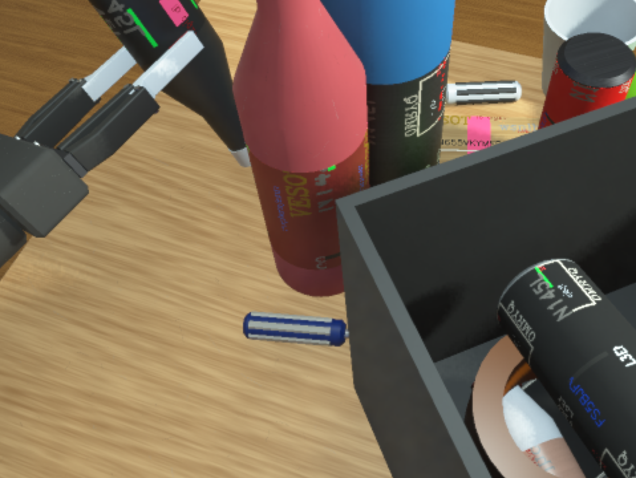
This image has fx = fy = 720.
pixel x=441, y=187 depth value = 32.9cm
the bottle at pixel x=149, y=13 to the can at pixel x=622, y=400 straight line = 37.4cm
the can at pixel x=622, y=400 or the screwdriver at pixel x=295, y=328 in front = The can
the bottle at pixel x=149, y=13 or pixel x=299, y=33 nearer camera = Pixel x=299, y=33
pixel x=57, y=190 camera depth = 44.5cm
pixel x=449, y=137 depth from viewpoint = 62.0cm
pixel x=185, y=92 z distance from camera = 52.5cm
